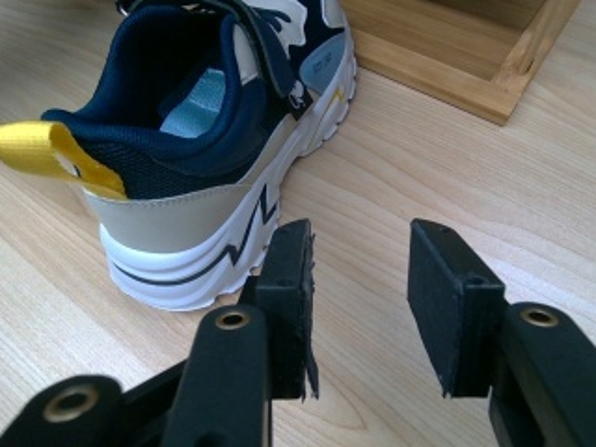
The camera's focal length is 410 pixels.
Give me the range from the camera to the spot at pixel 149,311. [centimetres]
21.4 cm
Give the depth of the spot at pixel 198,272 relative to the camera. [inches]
7.5 in
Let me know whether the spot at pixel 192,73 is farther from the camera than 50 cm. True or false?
False
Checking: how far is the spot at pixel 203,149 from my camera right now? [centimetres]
15.7 cm
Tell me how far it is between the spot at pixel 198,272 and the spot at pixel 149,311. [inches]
1.8 in
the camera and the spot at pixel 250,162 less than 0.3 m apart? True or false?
True
